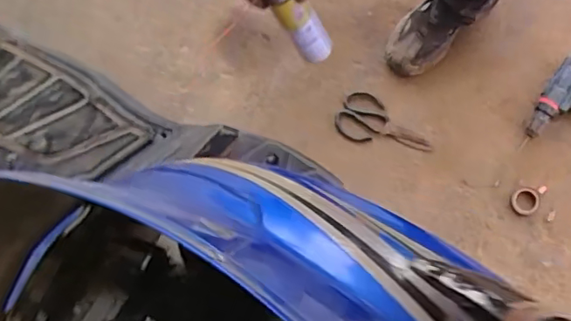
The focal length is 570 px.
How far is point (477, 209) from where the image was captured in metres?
1.053

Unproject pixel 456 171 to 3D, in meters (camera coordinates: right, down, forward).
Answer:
(0.337, 0.022, 1.079)

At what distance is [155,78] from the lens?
127.7cm

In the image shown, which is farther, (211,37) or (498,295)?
(211,37)

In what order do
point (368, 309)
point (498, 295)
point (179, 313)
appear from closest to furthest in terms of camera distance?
point (498, 295) < point (368, 309) < point (179, 313)

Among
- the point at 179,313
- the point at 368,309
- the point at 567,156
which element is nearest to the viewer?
the point at 368,309

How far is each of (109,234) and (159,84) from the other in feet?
1.577

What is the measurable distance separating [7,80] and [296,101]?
0.502 meters

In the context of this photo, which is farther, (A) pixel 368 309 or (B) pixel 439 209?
(B) pixel 439 209

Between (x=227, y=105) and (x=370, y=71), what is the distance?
0.309 m

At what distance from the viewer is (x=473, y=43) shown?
114.1 cm

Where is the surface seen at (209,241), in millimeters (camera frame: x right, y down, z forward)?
(-50, 56, 412)

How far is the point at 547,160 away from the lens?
1.034 m

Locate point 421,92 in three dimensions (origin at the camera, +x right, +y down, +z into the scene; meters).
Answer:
(0.282, -0.142, 1.140)

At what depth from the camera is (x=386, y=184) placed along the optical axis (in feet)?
3.597

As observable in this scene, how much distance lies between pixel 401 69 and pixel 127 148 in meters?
0.562

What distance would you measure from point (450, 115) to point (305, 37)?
1.311 ft

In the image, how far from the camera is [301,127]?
1.158m

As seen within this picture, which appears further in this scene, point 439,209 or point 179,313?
point 439,209

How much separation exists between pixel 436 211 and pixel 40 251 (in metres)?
0.659

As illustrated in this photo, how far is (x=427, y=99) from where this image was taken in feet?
3.711

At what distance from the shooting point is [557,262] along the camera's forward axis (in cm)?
98.5

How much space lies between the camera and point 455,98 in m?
1.115
